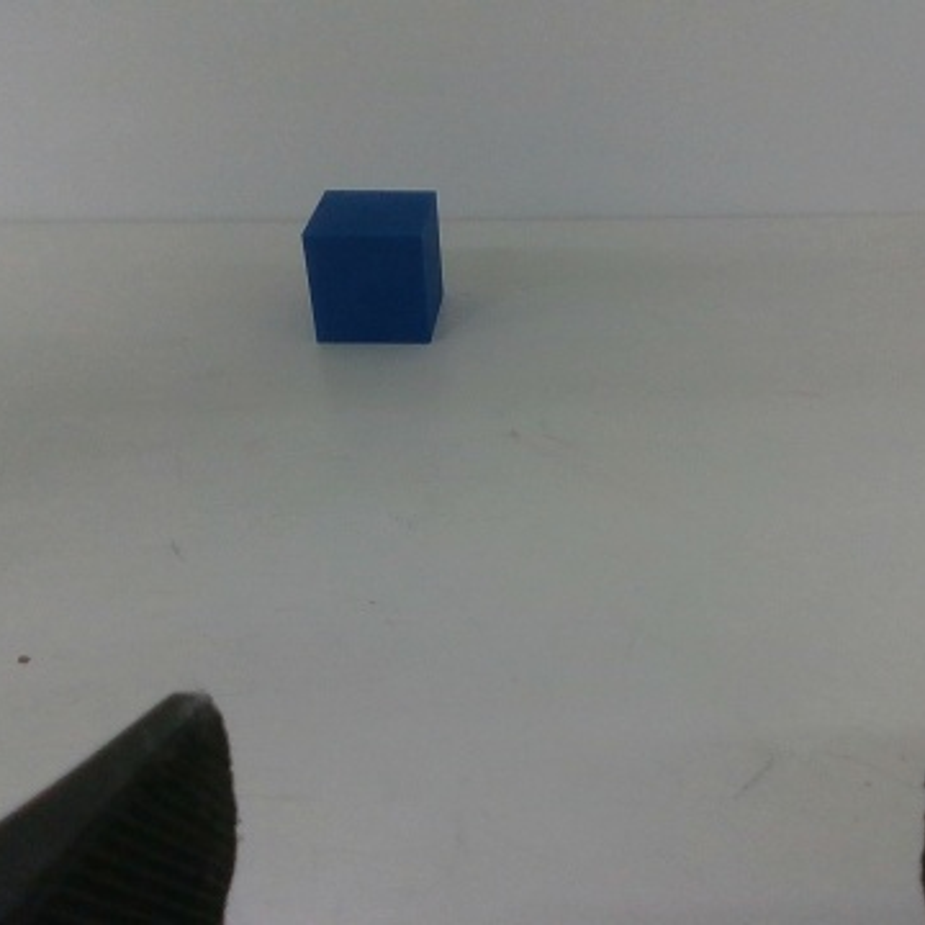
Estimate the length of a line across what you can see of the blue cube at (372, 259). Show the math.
Physical size ≈ 6.8 cm
Opposite edges: (372, 191), (372, 343)
Apparent size = 343 - 191 = 152 px
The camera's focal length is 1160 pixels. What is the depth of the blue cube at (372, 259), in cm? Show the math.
Distance from the camera = focal length × physical size / apparent size = 1160 × 6.8 / 152 = 51.9 cm
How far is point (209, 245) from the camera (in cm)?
61.4
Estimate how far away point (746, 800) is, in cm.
30.2
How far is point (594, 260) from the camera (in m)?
0.593
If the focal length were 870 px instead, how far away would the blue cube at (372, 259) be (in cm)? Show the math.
Distance from the camera = focal length × physical size / apparent size = 870 × 6.8 / 152 = 38.9 cm
